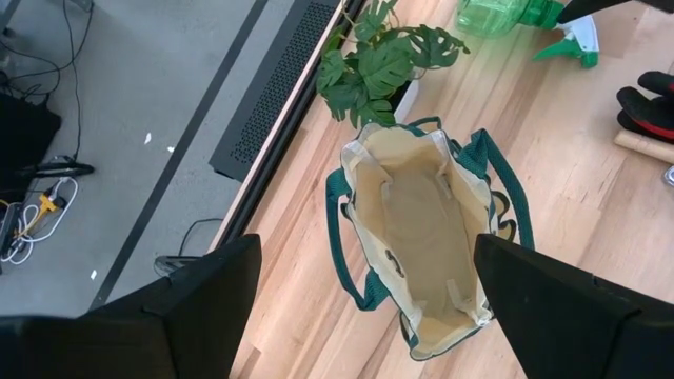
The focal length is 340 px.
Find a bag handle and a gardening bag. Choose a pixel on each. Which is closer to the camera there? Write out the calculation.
Bag handle: at (369, 301), depth ≈ 29.3 cm
Gardening bag: at (422, 205), depth ≈ 42.6 cm
Comparison: 29.3 < 42.6
Closer to the camera: bag handle
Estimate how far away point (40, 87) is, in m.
2.040
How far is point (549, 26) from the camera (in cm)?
40.9
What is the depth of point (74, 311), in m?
1.659
